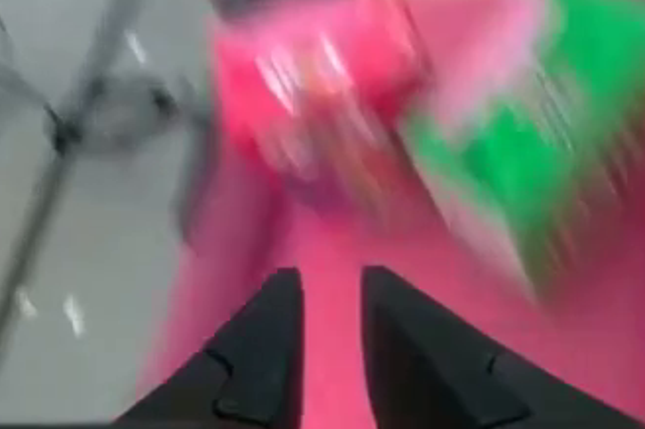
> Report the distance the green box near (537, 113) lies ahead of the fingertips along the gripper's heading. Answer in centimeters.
9 centimeters.
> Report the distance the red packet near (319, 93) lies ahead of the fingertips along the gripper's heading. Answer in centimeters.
11 centimeters.
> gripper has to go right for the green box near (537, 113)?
Yes.
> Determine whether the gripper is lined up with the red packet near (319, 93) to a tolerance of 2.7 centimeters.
Yes.
